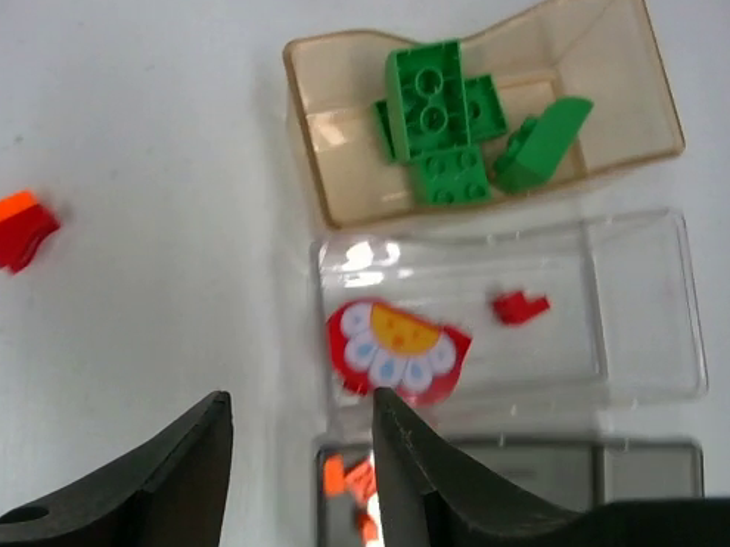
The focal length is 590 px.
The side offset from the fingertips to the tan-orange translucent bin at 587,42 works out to 5.3 in to the right.
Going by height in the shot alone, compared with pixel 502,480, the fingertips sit higher.
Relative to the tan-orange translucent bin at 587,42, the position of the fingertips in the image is lower.
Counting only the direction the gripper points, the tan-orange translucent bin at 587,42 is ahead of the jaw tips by 8.1 in.
